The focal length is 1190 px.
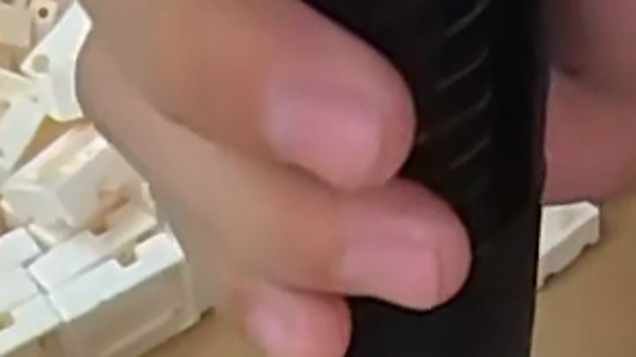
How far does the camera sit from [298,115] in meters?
0.114

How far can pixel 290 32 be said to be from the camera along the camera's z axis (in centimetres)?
11.2

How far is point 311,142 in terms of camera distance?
0.115 meters

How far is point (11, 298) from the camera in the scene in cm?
31.9

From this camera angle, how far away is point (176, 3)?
114 millimetres

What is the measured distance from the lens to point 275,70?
0.370 feet

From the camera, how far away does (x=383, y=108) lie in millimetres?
113

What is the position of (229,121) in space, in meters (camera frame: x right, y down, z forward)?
(-0.009, -0.006, 0.117)

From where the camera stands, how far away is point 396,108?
113 millimetres

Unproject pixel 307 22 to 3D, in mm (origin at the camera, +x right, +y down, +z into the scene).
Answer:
(-1, -15, 113)

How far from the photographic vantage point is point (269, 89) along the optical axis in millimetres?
114
